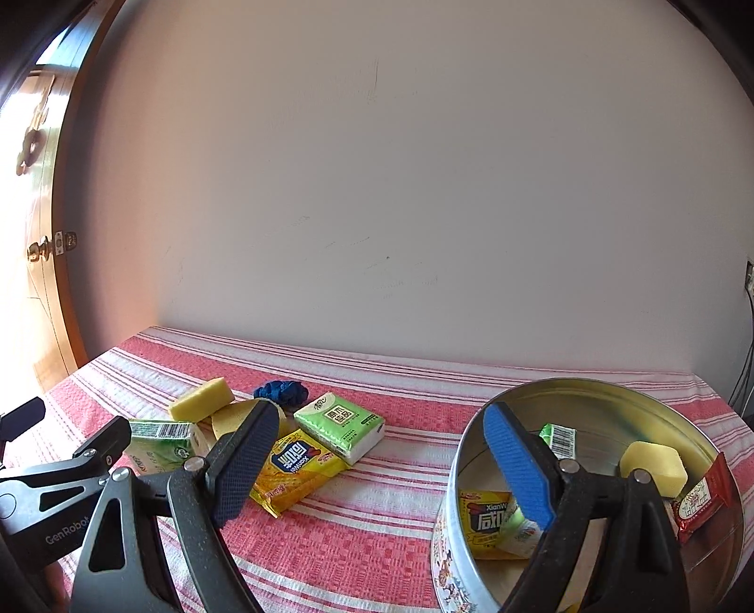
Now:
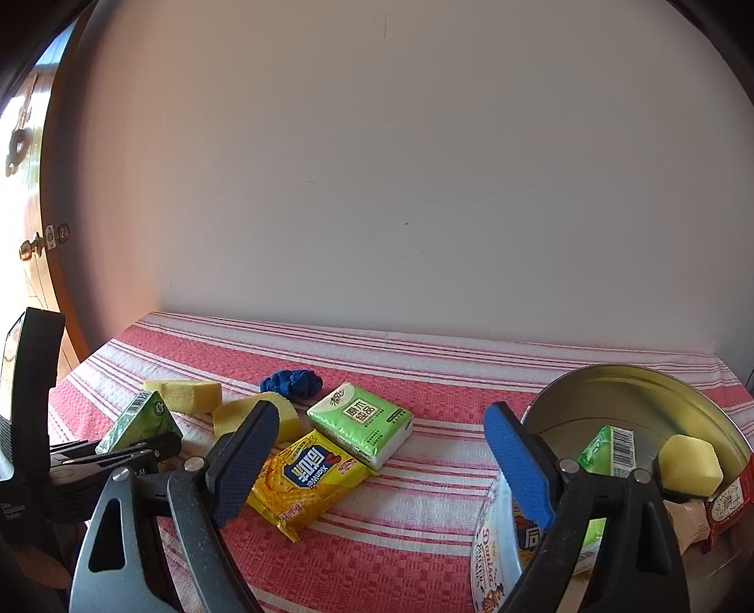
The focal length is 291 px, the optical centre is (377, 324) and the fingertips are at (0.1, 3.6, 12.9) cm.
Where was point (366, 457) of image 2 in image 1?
[342, 452]
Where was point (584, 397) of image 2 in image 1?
[540, 408]
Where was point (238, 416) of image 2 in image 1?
[237, 417]
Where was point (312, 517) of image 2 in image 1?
[293, 499]
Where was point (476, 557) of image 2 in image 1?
[436, 541]
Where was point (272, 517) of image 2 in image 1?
[259, 497]
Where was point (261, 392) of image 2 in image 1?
[254, 398]
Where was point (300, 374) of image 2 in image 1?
[289, 383]
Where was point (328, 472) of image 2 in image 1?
[309, 461]
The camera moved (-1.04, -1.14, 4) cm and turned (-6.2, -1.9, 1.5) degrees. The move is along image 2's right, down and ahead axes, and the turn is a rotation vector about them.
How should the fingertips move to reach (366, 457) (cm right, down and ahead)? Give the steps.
In image 1: (342, 452)
Lens distortion: small
With the camera's turn undone = (342, 452) rotated by (6.2, 1.9, -1.5) degrees = (356, 416)
Parallax in y = 416 - 457 = -41 px
Pixels from centre = 416 - 324 = 92 px
Depth = (focal length · move down - pixels from centre · move ahead) / parallax = (291 · (-1.14) - 92 · 4) / (-41) = (-331.74 - 368) / (-41) = -699.74 / (-41) = 17.1 cm
Right of the camera ≈ -0.7 cm
Down from the camera ≈ 8.4 cm
From the fingertips = (right, down, depth) - fingertips = (-0.7, 8.4, 17.1) - (0.1, 3.6, 12.9) = (-0.8, 4.8, 4.2) cm
Between the fingers? no
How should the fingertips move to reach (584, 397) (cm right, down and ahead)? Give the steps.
In image 1: (540, 408)
Lens distortion: too large to triangulate
Depth ≈ 18.3 cm
Right of the camera ≈ 16.5 cm
Down from the camera ≈ 5.8 cm
From the fingertips = (right, down, depth) - fingertips = (16.5, 5.8, 18.3) - (0.1, 3.6, 12.9) = (16.4, 2.2, 5.4) cm
Between the fingers? no
